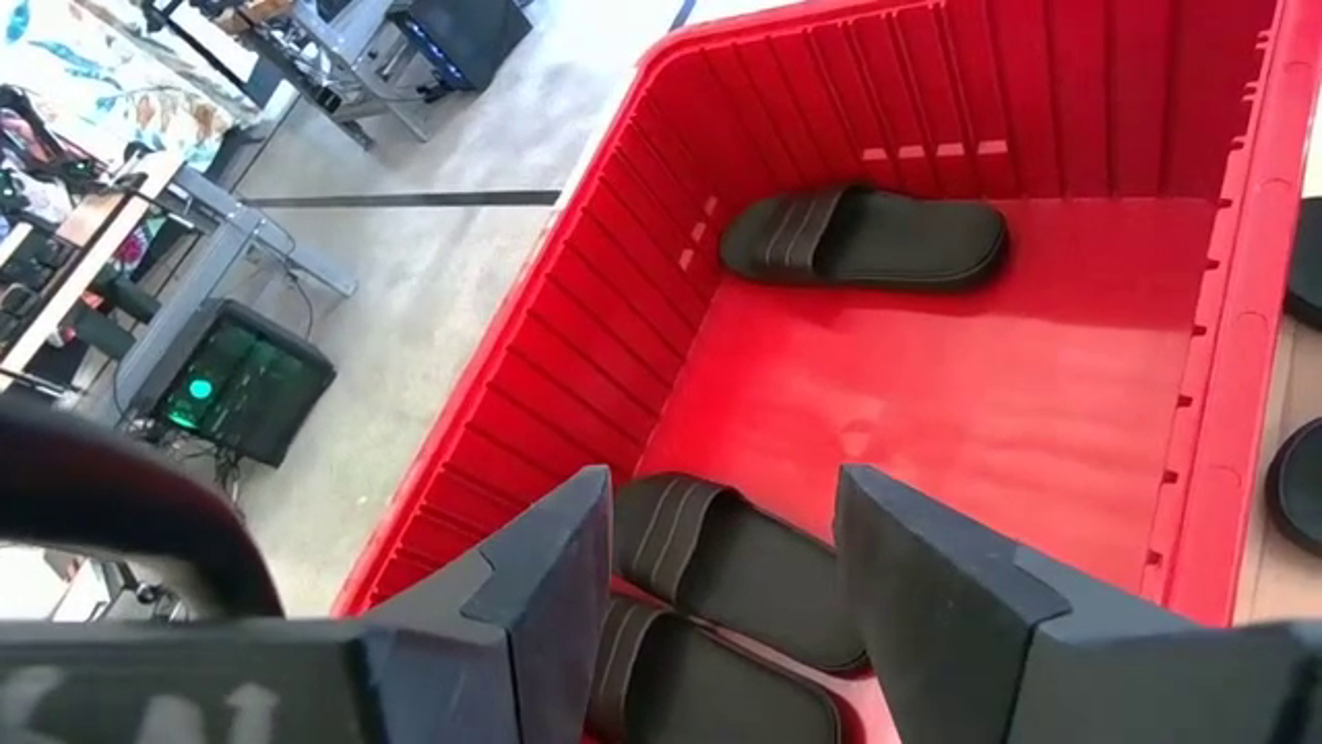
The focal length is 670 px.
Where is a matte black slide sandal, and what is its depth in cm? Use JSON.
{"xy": [713, 556], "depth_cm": 51.2}
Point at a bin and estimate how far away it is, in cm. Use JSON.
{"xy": [1054, 393], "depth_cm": 46.7}
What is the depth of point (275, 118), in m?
4.831
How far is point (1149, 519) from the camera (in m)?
0.405
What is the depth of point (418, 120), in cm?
349.0
